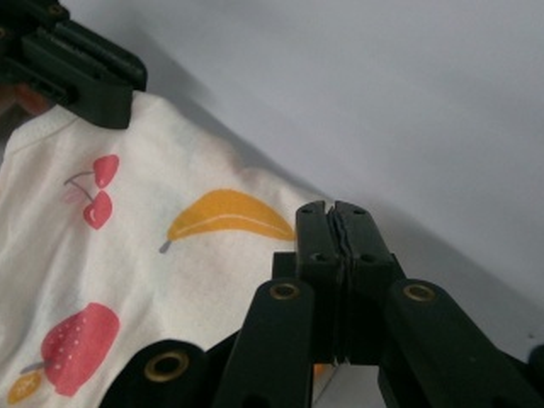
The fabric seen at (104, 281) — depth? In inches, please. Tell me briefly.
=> 5.6 inches, roughly.
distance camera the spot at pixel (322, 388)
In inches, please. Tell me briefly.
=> Depth: 3.6 inches.
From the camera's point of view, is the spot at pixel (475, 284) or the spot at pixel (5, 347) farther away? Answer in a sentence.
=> That's the spot at pixel (5, 347).
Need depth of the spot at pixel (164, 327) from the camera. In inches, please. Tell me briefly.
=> Roughly 4.6 inches.
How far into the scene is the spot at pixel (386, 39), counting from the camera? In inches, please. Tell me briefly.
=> Estimated at 5.7 inches.
